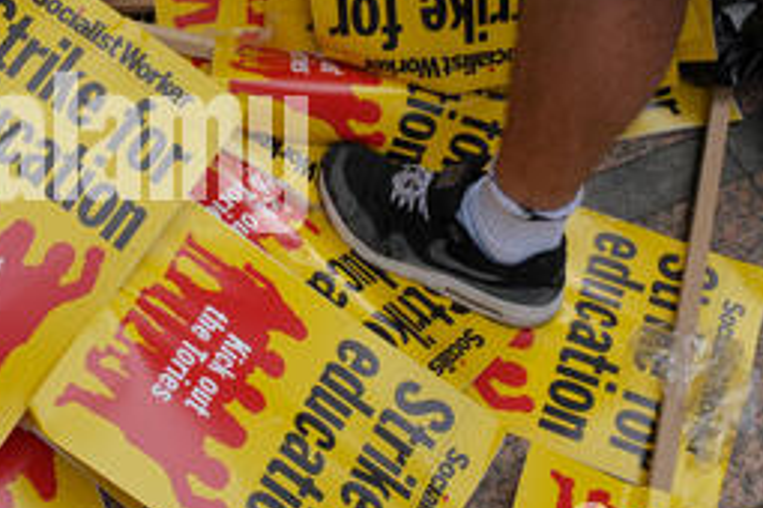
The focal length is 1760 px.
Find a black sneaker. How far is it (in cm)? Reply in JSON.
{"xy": [432, 234], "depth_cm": 183.7}
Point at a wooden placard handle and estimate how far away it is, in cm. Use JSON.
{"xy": [692, 297], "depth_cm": 184.8}
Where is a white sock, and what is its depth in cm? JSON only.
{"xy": [510, 225], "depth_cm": 177.0}
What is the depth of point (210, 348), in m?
1.710
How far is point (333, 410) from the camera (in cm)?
171.0
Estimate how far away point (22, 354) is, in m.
1.689
